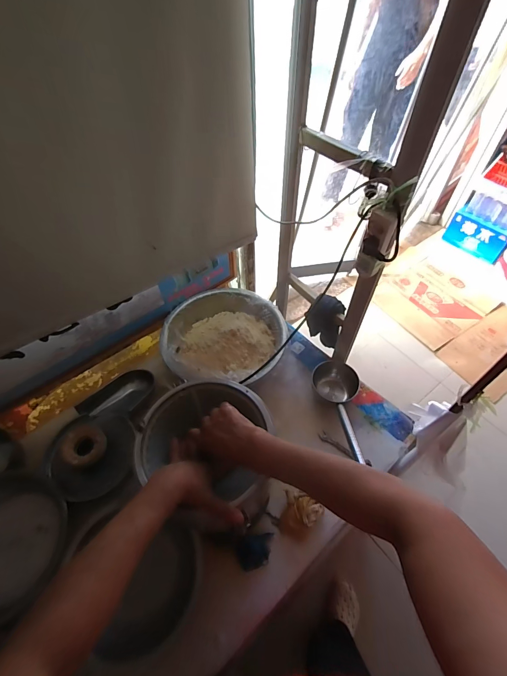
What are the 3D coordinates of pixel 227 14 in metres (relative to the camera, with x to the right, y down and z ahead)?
(-0.051, -0.625, 0.627)

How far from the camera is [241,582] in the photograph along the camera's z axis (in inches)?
30.38

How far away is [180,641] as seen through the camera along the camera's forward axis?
0.70m

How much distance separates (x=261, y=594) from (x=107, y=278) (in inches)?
35.02

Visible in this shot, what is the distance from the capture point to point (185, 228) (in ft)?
2.85

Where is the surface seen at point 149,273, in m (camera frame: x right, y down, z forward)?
(-0.315, -0.195, 0.987)

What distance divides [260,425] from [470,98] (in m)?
2.37

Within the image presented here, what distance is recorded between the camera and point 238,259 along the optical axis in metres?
1.24

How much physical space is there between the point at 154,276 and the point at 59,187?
0.34 m

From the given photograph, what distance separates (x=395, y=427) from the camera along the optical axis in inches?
39.17

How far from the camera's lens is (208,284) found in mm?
1181

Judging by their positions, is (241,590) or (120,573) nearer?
(120,573)

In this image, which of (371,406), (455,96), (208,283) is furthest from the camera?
(455,96)

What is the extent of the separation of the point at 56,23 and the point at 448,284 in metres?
2.15

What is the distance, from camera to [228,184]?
855 mm

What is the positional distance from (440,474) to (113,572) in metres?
0.87

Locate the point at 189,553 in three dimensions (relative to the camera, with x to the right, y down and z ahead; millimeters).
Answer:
(-151, 507, 763)

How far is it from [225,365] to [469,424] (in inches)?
27.03

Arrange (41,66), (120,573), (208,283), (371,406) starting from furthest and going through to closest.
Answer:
(208,283) → (371,406) → (41,66) → (120,573)

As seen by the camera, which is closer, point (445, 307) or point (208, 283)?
point (208, 283)

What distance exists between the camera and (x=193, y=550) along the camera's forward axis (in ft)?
2.51

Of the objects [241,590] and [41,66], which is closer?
[41,66]

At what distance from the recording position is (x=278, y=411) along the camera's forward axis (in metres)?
1.06
